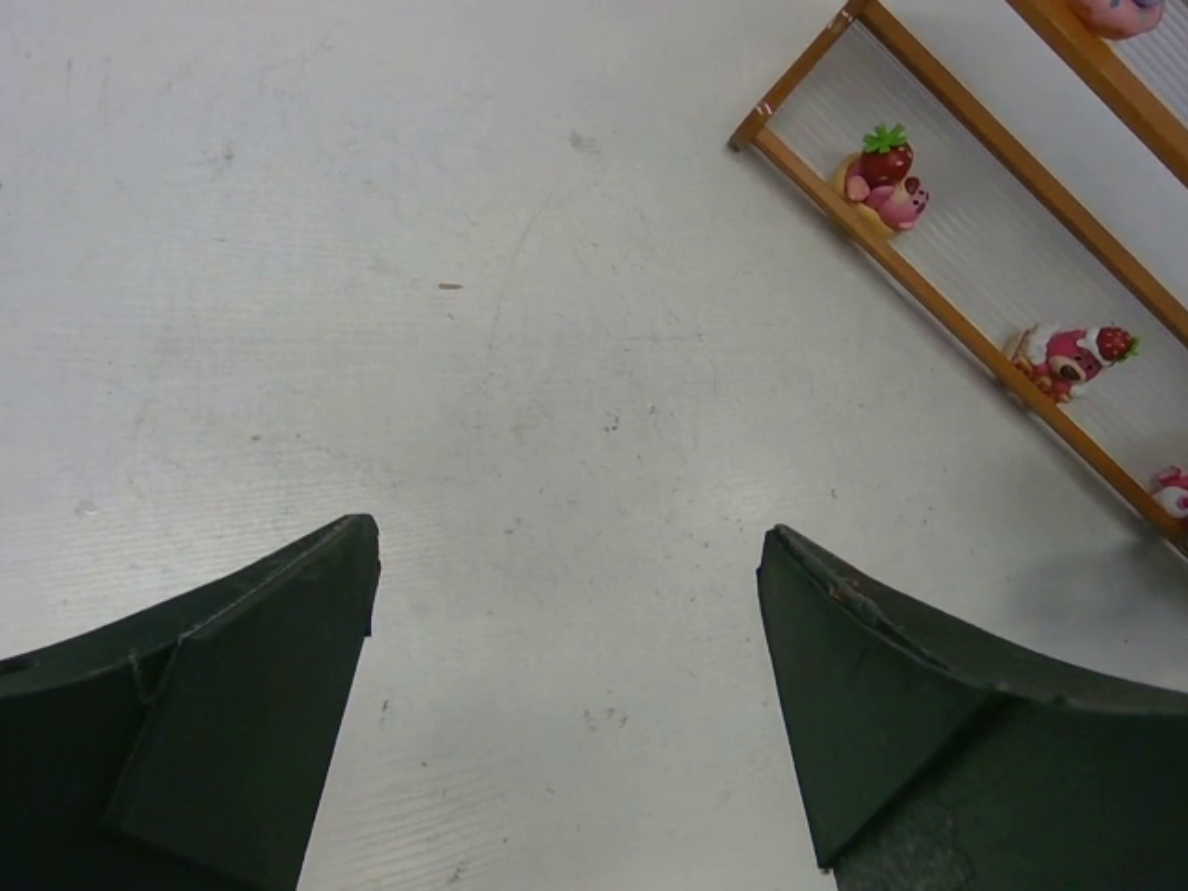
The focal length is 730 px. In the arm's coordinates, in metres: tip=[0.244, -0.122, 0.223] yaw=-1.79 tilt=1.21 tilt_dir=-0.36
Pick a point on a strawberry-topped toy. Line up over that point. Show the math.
Strawberry-topped toy: pixel (873, 180)
Spot straight below the gripper: (425, 615)
Gap right in the picture ≈ 0.247 m
Gap up in the picture ≈ 0.270 m
Picture right, in the arm's axes = (cos(yaw), sin(yaw)) = (cos(-1.79), sin(-1.79)) = (-0.217, -0.976)
Picture up, in the arm's axes = (-sin(yaw), cos(yaw)) = (0.976, -0.217)
Move = gap right * picture right + gap up * picture up = 0.247 * (-0.217, -0.976) + 0.270 * (0.976, -0.217) = (0.210, -0.300) m
Target = tip + move = (0.244, -0.122) + (0.210, -0.300) = (0.454, -0.422) m
Length of the move = sqrt(0.210^2 + (-0.300)^2) = 0.366 m
Lined up before moving (within 0.02 m)? 0.366 >= 0.02, so no
